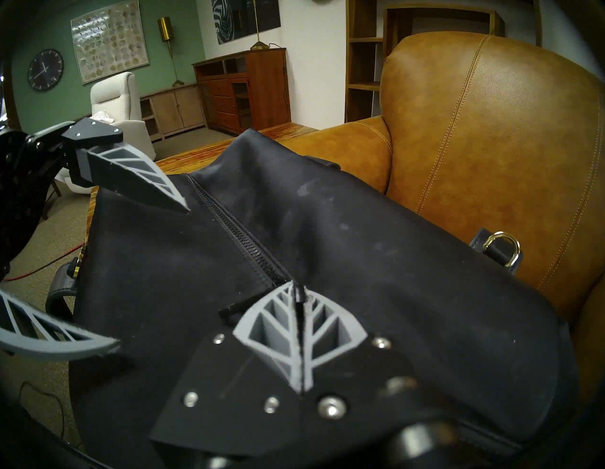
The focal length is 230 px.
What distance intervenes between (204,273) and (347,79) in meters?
1.747

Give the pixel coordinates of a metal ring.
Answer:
(504, 248)

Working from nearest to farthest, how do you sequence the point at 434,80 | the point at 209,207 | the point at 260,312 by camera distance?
the point at 260,312 → the point at 209,207 → the point at 434,80

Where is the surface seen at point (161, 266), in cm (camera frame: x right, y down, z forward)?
(-8.7, 2.0, 13.6)

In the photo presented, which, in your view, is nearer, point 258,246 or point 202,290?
point 202,290

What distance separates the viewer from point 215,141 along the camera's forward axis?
2903mm

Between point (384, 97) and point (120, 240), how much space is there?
69.0cm

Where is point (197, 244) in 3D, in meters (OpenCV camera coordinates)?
(-0.072, 0.007, 0.154)

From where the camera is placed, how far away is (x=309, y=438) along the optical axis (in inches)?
1.65

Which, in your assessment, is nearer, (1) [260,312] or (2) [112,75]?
(1) [260,312]

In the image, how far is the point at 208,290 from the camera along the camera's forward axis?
0.131 m

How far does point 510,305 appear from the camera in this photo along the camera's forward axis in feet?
0.319

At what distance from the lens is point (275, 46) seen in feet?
7.024

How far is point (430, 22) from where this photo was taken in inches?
41.86

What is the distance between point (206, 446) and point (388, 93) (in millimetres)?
722

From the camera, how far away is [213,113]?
3.003 meters

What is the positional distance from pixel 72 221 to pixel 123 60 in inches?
103.08

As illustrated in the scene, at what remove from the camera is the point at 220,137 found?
3.010 m
